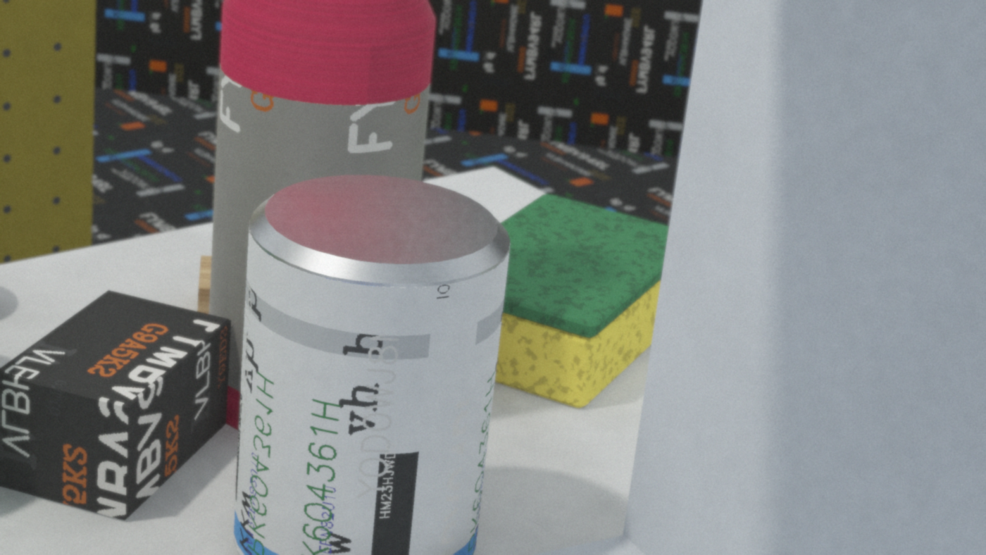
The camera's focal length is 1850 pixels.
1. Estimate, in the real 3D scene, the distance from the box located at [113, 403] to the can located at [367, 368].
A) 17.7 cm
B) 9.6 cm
B) 9.6 cm
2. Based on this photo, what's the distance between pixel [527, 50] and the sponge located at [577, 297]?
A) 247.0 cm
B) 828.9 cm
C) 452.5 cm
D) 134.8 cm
A) 247.0 cm
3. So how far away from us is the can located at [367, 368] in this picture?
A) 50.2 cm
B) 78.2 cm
A) 50.2 cm
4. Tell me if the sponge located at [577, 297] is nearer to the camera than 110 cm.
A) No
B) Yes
B) Yes
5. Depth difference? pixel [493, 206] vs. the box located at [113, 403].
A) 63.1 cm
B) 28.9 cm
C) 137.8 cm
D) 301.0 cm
B) 28.9 cm
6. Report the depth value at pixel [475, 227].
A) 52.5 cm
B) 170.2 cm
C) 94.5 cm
A) 52.5 cm
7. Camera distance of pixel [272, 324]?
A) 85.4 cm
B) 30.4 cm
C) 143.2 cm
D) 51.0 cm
D) 51.0 cm
